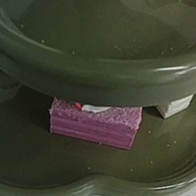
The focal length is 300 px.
Along the camera's viewing axis, the point at column 119, row 166 is 23 cm out.
Along the camera's viewing axis, the pink cake near column 95, row 122 is 22 cm out.
Along the camera's viewing axis, the point at column 31, row 80 is 11 cm out.
Along the camera's viewing axis, the point at column 55, row 119 is 23 cm out.
